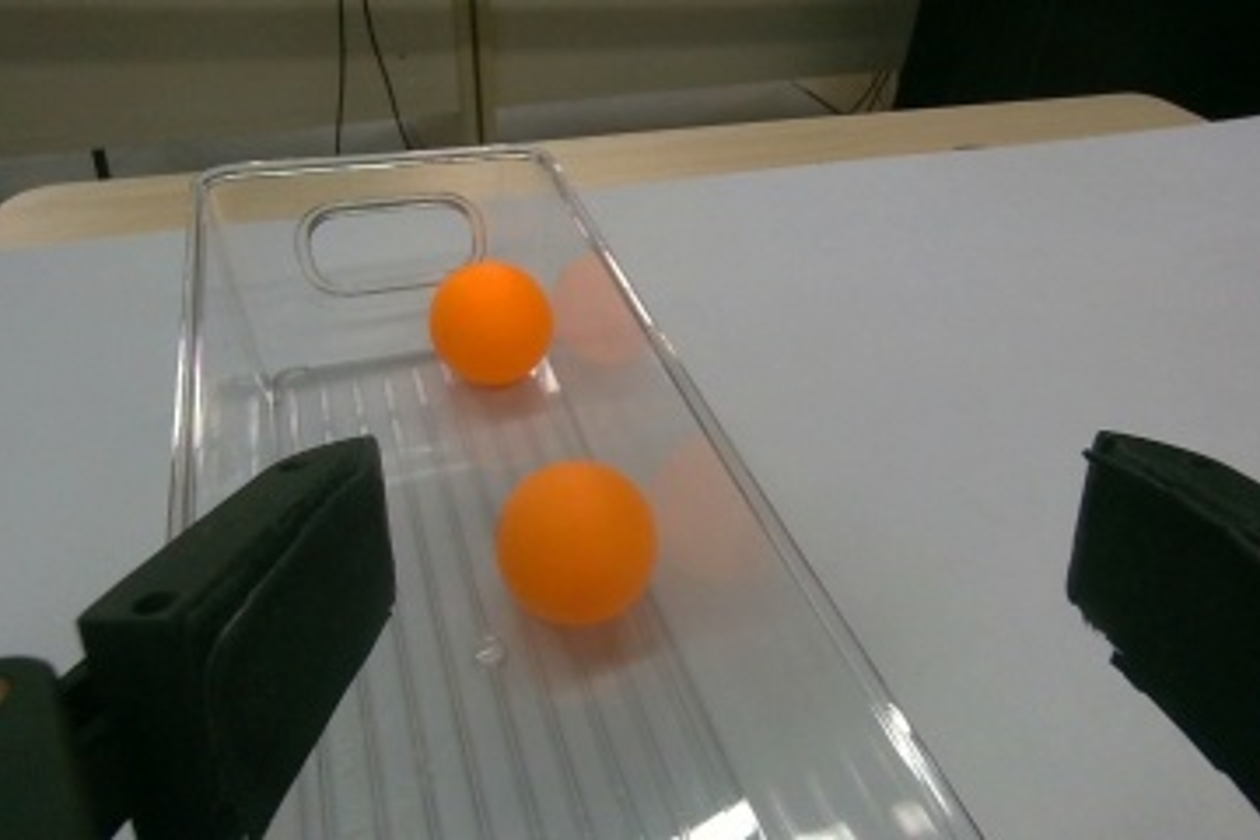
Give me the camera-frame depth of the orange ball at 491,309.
23.9 cm.

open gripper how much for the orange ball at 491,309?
3.8 cm.

